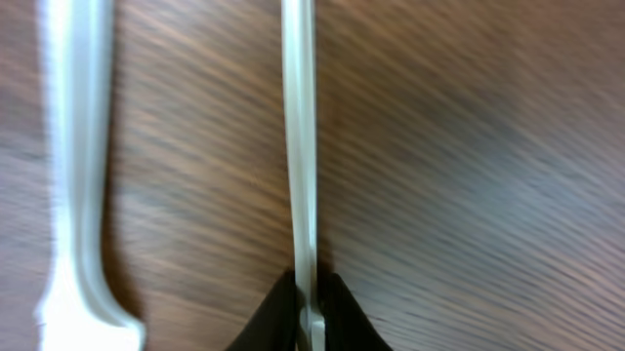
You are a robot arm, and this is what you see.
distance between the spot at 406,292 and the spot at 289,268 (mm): 41
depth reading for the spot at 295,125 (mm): 80
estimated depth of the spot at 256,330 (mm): 62
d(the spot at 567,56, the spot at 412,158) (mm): 47
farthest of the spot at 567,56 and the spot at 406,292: spot at 406,292
